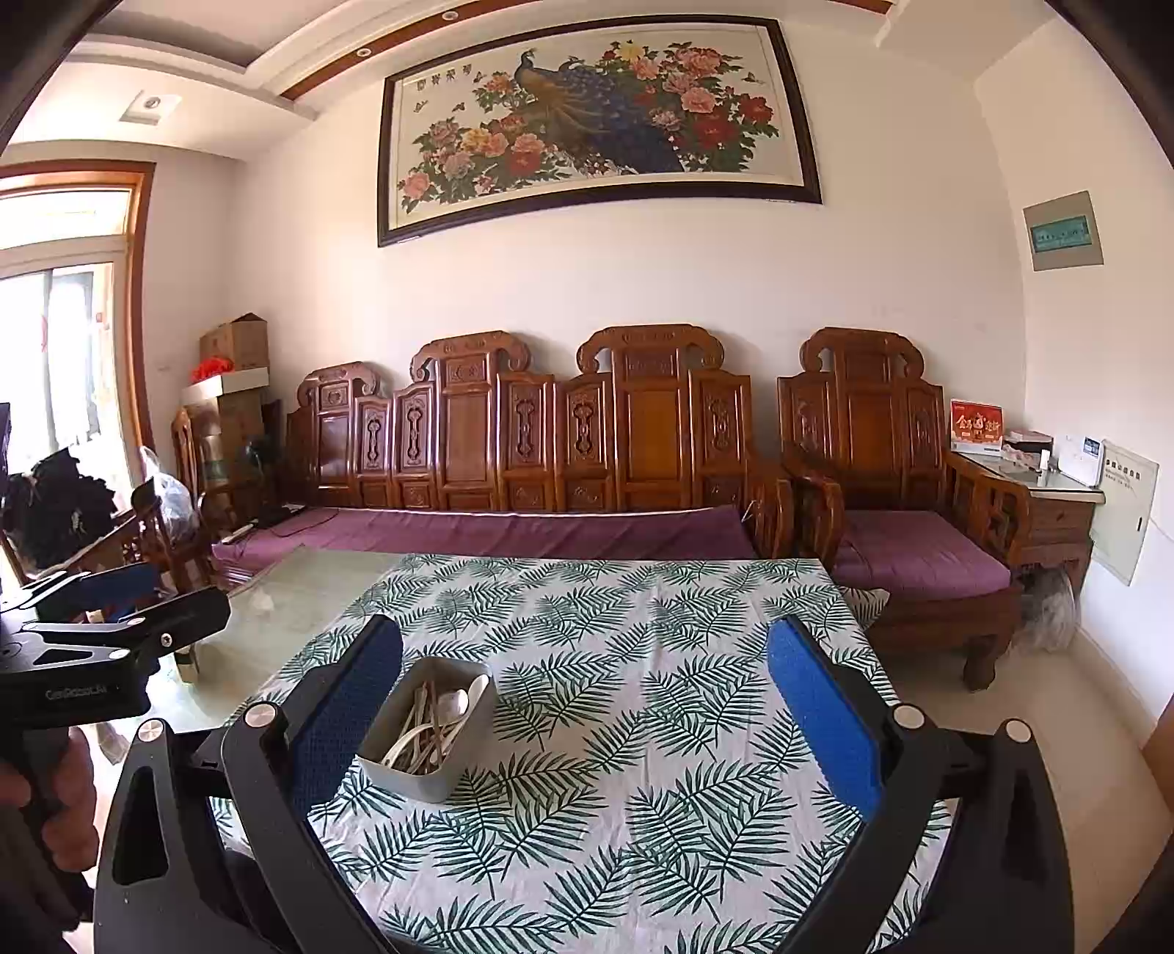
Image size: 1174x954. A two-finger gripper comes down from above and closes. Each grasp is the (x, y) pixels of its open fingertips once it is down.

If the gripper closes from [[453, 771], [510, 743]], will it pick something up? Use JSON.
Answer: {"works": false, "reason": "finger_hits_object"}

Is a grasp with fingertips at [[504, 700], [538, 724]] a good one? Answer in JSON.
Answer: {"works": false, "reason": "misses"}

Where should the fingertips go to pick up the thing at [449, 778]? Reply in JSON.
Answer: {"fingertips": [[445, 743], [475, 766]]}

